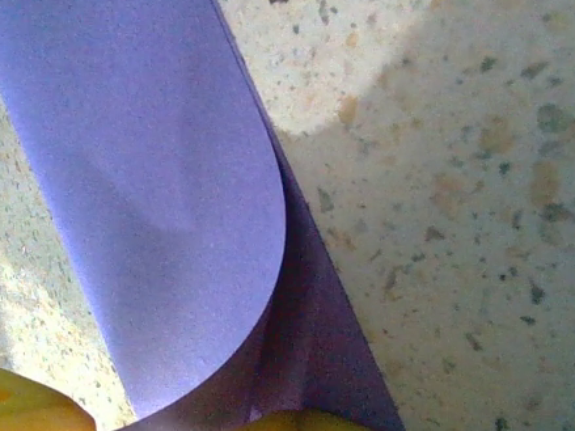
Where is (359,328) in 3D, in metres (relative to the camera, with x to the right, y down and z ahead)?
(0.011, 0.017, 0.076)

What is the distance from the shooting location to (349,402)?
0.265 ft

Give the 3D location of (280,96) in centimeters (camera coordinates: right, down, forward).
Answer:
(-0.1, -1.7, 7.7)

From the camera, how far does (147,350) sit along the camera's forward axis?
0.132 metres

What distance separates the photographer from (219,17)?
82mm

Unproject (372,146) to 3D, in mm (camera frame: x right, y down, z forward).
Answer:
(11, -9, 67)

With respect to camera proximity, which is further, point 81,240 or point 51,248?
point 51,248

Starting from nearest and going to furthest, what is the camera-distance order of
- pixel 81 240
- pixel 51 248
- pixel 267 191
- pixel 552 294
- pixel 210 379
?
pixel 552 294 → pixel 267 191 → pixel 210 379 → pixel 81 240 → pixel 51 248

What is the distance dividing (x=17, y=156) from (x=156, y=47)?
101mm

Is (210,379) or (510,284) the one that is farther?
(210,379)

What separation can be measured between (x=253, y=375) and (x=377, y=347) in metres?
0.035

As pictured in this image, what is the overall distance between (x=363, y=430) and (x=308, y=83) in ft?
0.175

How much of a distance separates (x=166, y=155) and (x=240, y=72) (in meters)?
0.029

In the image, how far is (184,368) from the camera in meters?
0.119

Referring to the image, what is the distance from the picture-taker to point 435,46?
5.8cm

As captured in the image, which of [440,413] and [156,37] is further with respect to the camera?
[156,37]

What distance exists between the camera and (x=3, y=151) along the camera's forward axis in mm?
181

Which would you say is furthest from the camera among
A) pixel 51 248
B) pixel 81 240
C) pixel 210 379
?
pixel 51 248

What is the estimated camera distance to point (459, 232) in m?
0.061

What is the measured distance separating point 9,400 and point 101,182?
0.054 meters

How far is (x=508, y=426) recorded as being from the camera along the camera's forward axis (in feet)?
0.201

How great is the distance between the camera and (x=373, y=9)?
6.2 centimetres
